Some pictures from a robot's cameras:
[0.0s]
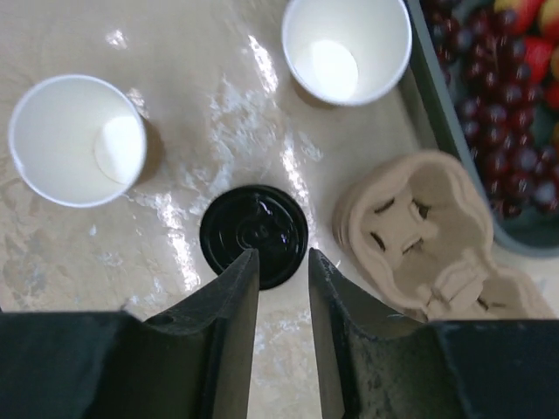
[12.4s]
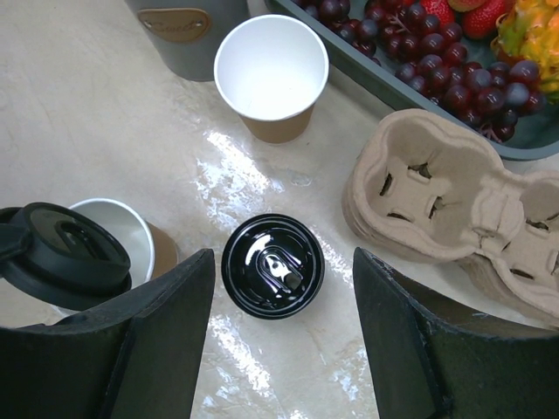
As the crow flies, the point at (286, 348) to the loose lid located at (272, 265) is 8.2 cm.
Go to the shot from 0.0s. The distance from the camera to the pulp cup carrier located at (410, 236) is 29.9 cm.
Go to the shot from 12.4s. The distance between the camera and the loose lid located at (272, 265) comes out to 30.1 cm.
